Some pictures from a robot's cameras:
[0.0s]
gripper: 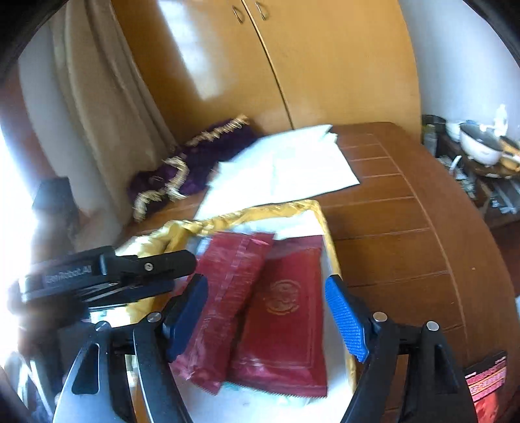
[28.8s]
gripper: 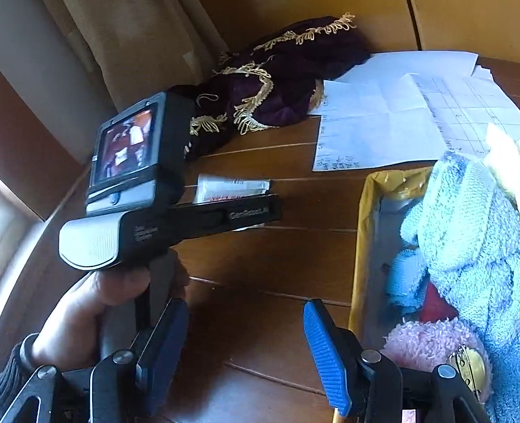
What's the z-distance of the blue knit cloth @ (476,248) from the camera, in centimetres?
8.2 centimetres

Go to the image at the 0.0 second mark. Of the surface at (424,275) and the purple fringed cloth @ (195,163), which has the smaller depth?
The surface at (424,275)

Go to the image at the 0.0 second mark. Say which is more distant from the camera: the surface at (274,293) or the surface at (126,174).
The surface at (126,174)

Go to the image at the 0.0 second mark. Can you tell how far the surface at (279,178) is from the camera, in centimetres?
36.4 centimetres

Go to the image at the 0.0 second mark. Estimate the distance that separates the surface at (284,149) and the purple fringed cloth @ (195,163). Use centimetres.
21.9 centimetres

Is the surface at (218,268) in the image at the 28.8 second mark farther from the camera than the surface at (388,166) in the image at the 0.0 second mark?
No

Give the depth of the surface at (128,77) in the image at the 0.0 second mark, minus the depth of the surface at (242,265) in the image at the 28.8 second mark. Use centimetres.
14.8 centimetres

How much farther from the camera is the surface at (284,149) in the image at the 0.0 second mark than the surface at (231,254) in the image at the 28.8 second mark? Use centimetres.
21.1 centimetres

